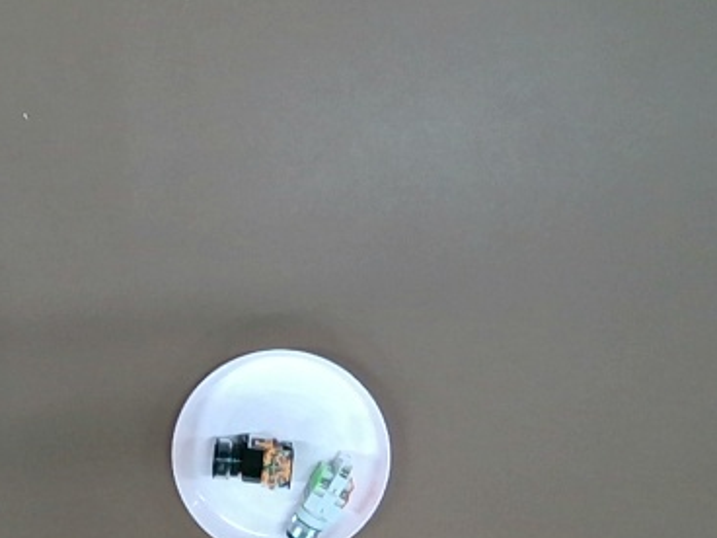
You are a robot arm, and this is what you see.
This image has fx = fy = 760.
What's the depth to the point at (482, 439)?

Looks like 66.3 cm.

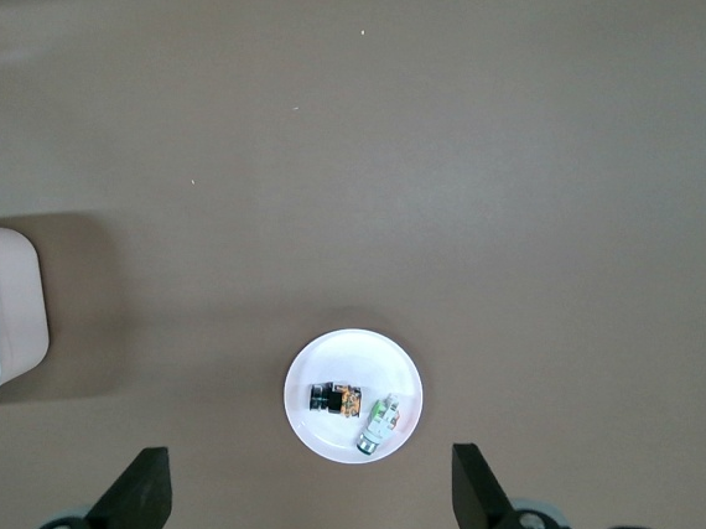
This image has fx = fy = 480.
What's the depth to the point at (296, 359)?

Looks like 63.4 cm.

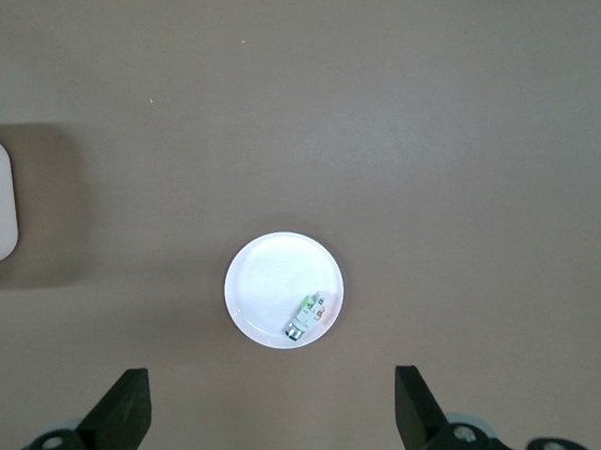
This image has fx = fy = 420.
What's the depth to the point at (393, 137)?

Looks like 64.7 cm.

